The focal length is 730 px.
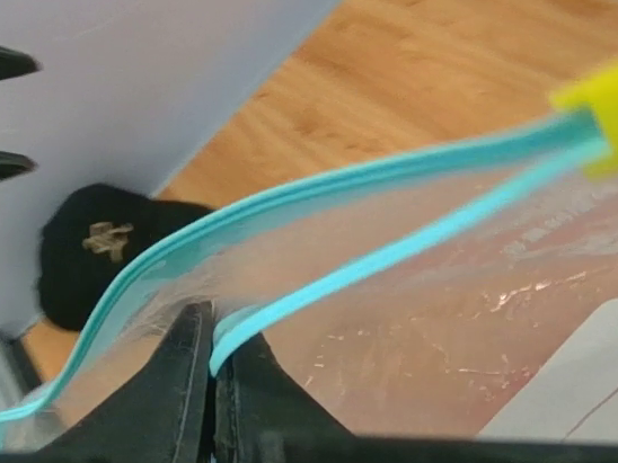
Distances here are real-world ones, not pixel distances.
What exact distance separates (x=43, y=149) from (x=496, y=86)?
510 millimetres

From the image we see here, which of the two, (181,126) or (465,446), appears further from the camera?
(181,126)

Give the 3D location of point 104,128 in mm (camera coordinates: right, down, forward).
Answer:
(-252, -126, 869)

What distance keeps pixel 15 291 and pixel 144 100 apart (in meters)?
0.303

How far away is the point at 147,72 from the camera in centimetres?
86.5

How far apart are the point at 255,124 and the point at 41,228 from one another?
0.300m

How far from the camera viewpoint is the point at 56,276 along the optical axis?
0.787 meters

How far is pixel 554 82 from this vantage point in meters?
0.730

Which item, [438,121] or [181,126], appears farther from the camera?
[181,126]

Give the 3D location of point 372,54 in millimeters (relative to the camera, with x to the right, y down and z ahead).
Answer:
(70, -204, 855)

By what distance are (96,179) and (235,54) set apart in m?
0.238

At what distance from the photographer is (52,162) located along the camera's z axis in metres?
0.851

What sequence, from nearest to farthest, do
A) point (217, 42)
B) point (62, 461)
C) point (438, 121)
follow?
1. point (62, 461)
2. point (438, 121)
3. point (217, 42)

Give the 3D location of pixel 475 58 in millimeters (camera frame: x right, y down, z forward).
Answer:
(170, -181, 786)

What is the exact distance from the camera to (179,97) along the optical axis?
2.984 feet

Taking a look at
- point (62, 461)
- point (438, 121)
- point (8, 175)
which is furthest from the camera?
point (438, 121)

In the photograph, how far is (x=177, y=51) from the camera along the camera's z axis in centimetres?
87.4

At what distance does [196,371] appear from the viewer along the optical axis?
10.3 cm

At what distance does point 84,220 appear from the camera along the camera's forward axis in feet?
2.623

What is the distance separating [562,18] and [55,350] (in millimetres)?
667

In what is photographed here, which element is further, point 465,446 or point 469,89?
point 469,89

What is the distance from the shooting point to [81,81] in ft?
2.694

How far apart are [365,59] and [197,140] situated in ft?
0.817
